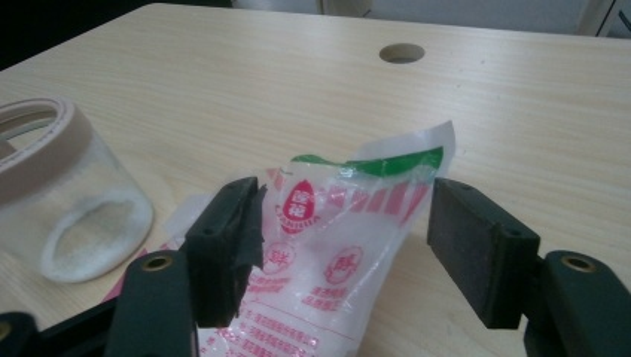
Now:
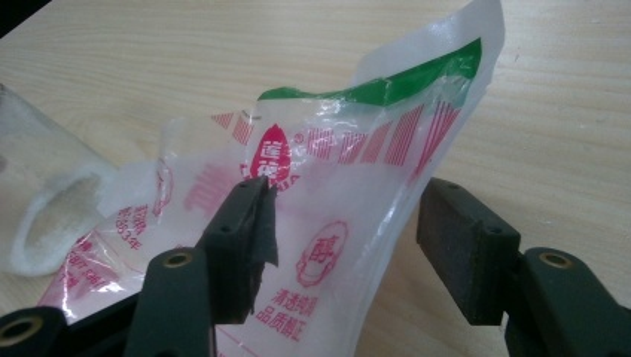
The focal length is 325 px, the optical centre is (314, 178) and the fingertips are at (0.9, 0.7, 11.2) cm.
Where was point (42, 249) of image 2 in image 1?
[74, 259]
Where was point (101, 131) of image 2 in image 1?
[129, 164]
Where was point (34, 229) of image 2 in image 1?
[63, 243]
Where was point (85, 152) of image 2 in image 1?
[122, 179]
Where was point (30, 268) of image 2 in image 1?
[58, 275]
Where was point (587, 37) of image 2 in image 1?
[508, 145]
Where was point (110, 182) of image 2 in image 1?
[144, 208]
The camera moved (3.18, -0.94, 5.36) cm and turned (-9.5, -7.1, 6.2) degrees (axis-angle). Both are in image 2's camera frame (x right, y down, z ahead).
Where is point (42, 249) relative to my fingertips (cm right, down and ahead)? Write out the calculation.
In image 1: (74, 259)
Lens distortion: small
Corrected for the turn = (74, 259) rotated by (9.5, 7.1, -6.2) degrees = (143, 220)
Shift in x = 143 - 42 = 101 px
Pixels from centre = 143 - 314 = -171 px
Depth = (focal length × move right - pixels from centre × move ahead) / shift = (325 × 3.18 - (-171) × 5.36) / 101 = (1033.5 - (-916.56)) / 101 = 1950.06 / 101 = 19.3 cm
Right of the camera ≈ -16.4 cm
Down from the camera ≈ 4.3 cm
From the fingertips = (right, down, depth) - fingertips = (-16.4, 4.3, 19.3) - (0.9, 0.7, 11.2) = (-17.3, 3.6, 8.1) cm
Between the fingers? no
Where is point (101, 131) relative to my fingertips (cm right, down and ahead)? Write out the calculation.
In image 1: (129, 164)
Lens distortion: small
Corrected for the turn = (129, 164) rotated by (9.5, 7.1, -6.2) degrees = (173, 129)
Shift in x = 173 - 101 = 72 px
Pixels from centre = 173 - 314 = -141 px
Depth = (focal length × move right - pixels from centre × move ahead) / shift = (325 × 3.18 - (-141) × 5.36) / 72 = (1033.5 - (-755.76)) / 72 = 1789.26 / 72 = 24.9 cm
Right of the camera ≈ -16.5 cm
Down from the camera ≈ -3.6 cm
From the fingertips = (right, down, depth) - fingertips = (-16.5, -3.6, 24.9) - (0.9, 0.7, 11.2) = (-17.4, -4.3, 13.7) cm
Between the fingers? no
